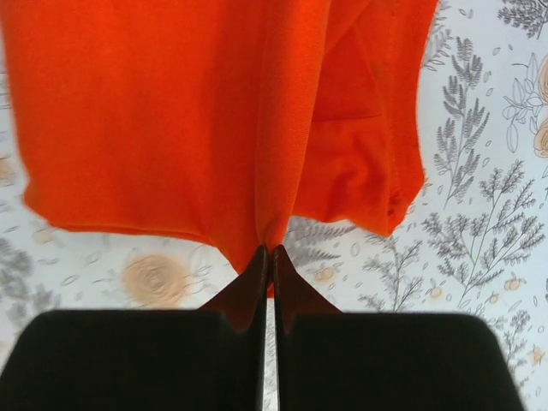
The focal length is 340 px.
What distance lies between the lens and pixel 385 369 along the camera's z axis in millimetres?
30

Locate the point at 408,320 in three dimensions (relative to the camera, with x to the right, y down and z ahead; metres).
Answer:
(0.013, 0.011, 0.033)

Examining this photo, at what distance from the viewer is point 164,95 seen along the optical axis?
188mm

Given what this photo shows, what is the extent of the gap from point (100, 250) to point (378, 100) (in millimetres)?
204

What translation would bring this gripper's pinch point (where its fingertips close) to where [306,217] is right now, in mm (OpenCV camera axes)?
(23, -13, 78)

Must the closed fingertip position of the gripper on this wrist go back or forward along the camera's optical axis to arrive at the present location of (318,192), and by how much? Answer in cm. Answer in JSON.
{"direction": "forward", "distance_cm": 6.9}

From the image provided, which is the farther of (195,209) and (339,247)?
(339,247)

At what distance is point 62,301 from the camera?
9.20 inches

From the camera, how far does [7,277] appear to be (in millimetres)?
224

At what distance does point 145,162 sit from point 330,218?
121mm

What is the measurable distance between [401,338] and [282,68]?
16.7cm

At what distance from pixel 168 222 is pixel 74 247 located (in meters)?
0.07

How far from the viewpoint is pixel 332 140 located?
205 mm

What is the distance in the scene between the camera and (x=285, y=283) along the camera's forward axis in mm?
98

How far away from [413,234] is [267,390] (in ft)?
0.66

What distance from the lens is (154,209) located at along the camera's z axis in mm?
206

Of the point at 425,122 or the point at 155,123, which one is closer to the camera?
the point at 155,123

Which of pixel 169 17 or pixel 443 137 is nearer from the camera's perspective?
pixel 169 17

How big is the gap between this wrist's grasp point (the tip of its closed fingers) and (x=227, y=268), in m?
0.10

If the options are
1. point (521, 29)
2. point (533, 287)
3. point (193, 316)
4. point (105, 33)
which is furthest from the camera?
point (533, 287)

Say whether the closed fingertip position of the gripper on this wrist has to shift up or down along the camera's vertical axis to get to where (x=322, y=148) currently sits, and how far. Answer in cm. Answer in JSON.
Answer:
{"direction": "up", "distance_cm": 5.6}

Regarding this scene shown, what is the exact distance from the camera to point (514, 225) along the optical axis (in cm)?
25.7

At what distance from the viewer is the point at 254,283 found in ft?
0.32

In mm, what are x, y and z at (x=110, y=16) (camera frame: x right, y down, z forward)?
(-86, -100, 173)

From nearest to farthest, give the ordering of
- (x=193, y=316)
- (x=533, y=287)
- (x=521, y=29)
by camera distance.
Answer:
(x=193, y=316) → (x=521, y=29) → (x=533, y=287)

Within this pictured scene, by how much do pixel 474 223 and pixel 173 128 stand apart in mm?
225

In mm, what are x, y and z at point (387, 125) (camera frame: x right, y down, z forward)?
(71, -53, 210)
